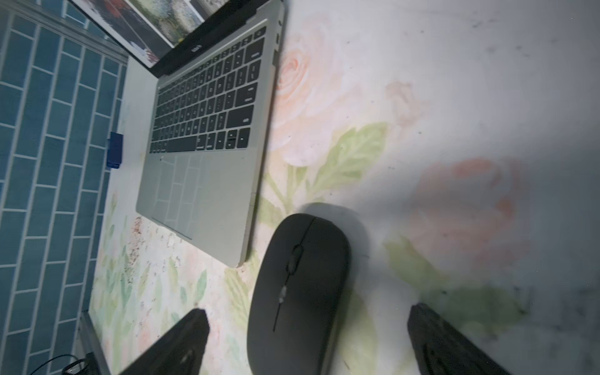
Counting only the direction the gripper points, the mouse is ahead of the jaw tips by 1.8 centimeters.
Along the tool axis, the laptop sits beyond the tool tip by 21.0 centimeters.
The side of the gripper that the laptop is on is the left.
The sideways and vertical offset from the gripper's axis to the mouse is 0.1 centimeters to the left and 0.4 centimeters up.
